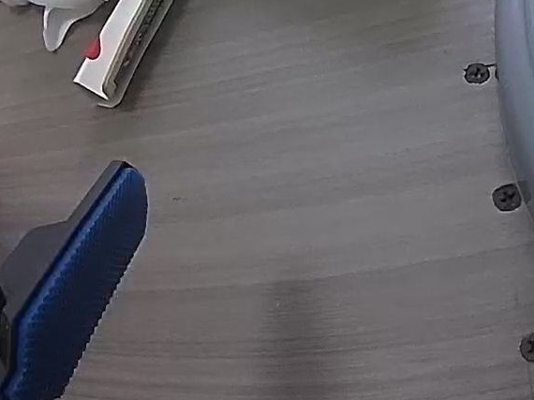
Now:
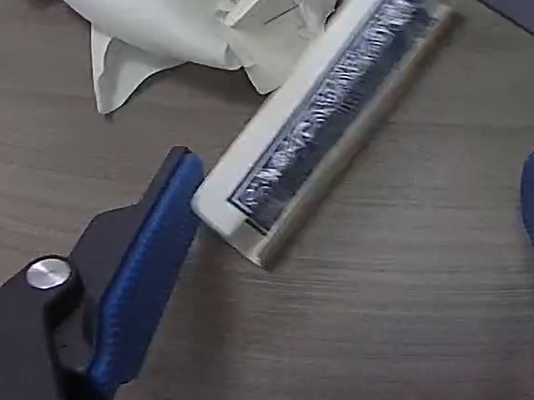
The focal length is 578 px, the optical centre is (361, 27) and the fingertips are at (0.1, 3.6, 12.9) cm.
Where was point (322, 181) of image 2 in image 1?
[141, 48]
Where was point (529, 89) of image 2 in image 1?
out of view
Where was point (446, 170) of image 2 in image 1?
[221, 23]
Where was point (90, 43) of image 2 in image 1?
[43, 17]
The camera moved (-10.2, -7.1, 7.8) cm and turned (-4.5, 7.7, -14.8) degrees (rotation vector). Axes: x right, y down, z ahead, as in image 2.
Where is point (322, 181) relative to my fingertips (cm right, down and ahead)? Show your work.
Match in image 1: (141, 48)
Lens distortion: significant, but it mostly cancels in the depth
With the camera's turn undone = (141, 48) rotated by (4.5, -7.7, 14.8) degrees = (54, -68)
Shift in x = 54 - 322 = -268 px
Pixels from centre = 54 - 361 = -307 px
Depth = (focal length * move right - pixels from centre * move ahead) / shift = (578 * (-10.2) - (-307) * 7.8) / (-268) = (-5895.6 - (-2394.6)) / (-268) = -3501 / (-268) = 13.1 cm
Right of the camera = (x - centre x) * depth / focal length = (322 - 361) * 13.1 / 578 = -0.9 cm
Down from the camera = (y - centre y) * depth / focal length = (181 - 27) * 13.1 / 578 = 3.5 cm
Offset = (right, down, depth) - fingertips = (-0.9, 3.5, 13.1) - (0.1, 3.6, 12.9) = (-1.0, -0.1, 0.2) cm
Would the fingertips close on that exact spot? yes
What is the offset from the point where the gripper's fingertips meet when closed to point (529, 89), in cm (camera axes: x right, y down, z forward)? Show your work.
Match in image 1: out of view, so can't triangulate
Depth by eye ≈ 14.7 cm
Right of the camera = (x - centre x) * depth / focal length = (529 - 361) * 14.7 / 578 = 4.3 cm
Down from the camera = (y - centre y) * depth / focal length = (89 - 27) * 14.7 / 578 = 1.6 cm
Offset = (right, down, depth) - fingertips = (4.3, 1.6, 14.7) - (0.1, 3.6, 12.9) = (4.2, -2.0, 1.8) cm
Would the fingertips close on that exact spot? no
